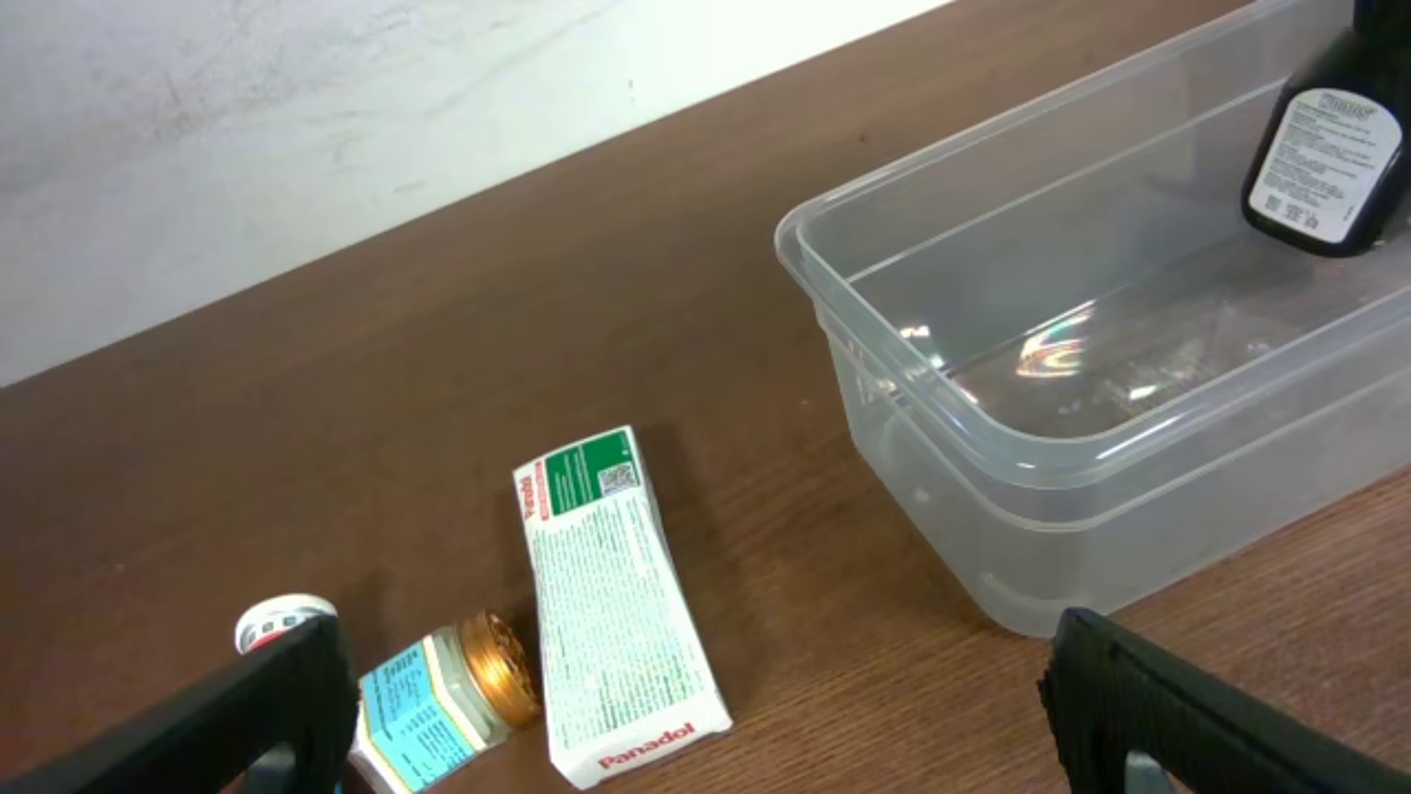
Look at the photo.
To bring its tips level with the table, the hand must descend 132 mm.
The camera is 219 mm above the table.
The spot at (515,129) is 34 mm above the table.
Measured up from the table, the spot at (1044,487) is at 85 mm.
